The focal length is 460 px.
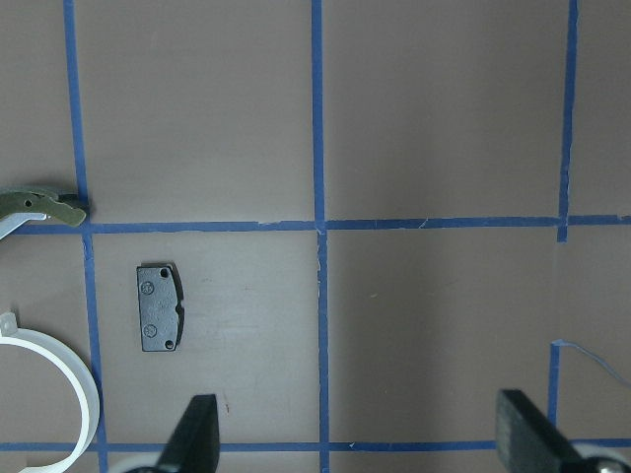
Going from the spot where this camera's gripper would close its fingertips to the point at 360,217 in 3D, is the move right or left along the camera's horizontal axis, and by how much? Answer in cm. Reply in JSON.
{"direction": "right", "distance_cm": 3.0}

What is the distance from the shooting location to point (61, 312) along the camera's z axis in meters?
0.477

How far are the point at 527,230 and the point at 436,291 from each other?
0.110 meters

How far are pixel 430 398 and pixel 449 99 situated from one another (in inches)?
12.10

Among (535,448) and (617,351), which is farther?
(617,351)

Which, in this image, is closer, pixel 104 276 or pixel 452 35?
pixel 452 35

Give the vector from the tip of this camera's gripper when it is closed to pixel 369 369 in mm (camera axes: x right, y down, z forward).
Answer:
(41, 80, 319)

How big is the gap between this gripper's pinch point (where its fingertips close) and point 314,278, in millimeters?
309

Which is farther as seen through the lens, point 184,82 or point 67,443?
point 67,443

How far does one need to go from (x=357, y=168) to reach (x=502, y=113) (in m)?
0.150

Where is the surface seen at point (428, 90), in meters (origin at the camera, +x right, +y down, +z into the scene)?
(0.107, -0.144, 0.444)

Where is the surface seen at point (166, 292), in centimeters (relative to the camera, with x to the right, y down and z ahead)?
(-15.4, 5.5, 46.4)

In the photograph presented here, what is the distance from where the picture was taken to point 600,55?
0.437 metres

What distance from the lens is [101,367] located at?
0.484 m

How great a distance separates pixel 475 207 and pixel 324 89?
19.0 centimetres

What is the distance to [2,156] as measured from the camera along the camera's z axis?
457 mm

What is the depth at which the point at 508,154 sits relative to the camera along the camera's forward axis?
450mm

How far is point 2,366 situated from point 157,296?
7.51 inches

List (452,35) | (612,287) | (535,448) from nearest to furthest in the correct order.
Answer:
(535,448) → (452,35) → (612,287)

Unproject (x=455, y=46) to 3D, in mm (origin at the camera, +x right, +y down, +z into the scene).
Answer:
(132, -184, 438)

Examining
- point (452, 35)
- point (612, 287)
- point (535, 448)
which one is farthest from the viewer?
point (612, 287)

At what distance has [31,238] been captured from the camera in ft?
1.534

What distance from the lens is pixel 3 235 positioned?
45.5cm

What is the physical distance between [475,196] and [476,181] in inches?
0.58

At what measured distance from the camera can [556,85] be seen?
0.441 m

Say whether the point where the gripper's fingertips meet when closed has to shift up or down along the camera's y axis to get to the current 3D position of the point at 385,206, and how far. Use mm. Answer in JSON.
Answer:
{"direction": "up", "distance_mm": 90}

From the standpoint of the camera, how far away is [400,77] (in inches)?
17.43
